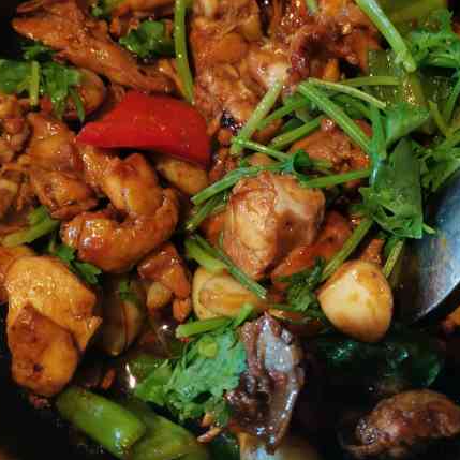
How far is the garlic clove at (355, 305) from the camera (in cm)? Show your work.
Edges: (359, 259), (359, 339)
Real size ≈ 2.6 cm
Size in pixels = 339 − 259 = 80 px
Focal length ≈ 750 px
Depth = focal length × real size / size in pixels = 750 × 2.6 / 80 = 24.4 cm
